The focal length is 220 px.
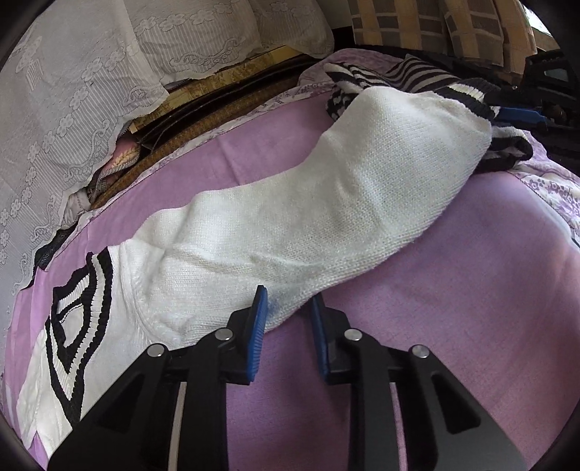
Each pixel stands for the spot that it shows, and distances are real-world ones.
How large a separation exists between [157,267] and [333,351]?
0.149m

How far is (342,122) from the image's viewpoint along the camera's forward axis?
0.495 feet

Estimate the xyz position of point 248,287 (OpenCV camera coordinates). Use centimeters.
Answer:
(-2.4, 3.0, 13.1)

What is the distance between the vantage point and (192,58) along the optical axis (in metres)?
0.294

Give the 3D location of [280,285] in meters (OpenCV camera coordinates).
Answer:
(-0.004, 0.027, 0.125)

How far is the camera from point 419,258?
0.366 ft

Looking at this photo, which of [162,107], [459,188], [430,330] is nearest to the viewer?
[430,330]

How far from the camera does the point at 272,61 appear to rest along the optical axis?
384mm

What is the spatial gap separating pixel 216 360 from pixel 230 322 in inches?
1.04

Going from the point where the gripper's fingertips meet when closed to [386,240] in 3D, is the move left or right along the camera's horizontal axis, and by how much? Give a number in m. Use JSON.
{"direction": "right", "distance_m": 0.053}

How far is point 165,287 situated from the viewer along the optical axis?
0.464ft

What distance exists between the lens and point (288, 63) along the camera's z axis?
400 millimetres

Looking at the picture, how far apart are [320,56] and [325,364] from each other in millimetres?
588

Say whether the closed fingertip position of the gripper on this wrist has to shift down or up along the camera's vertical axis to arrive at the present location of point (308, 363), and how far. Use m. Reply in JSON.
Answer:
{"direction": "down", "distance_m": 0.026}

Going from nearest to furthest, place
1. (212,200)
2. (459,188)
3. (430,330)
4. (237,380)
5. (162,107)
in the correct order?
1. (237,380)
2. (430,330)
3. (459,188)
4. (212,200)
5. (162,107)

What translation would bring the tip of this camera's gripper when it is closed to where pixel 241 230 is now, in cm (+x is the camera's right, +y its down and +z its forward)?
(-3.4, -4.0, 3.3)

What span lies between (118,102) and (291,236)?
0.436 metres

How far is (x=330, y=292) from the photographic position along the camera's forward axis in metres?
0.119

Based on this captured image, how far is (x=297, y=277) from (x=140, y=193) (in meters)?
0.248

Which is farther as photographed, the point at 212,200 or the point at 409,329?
the point at 212,200

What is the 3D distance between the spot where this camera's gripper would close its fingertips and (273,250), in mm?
31

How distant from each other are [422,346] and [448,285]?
0.050 meters

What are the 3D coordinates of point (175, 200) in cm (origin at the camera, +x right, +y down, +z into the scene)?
(-11.8, -3.9, 21.0)

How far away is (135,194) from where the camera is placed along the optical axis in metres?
0.248

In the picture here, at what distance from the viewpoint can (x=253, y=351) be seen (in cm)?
7.5

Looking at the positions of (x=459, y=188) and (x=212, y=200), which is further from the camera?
(x=212, y=200)
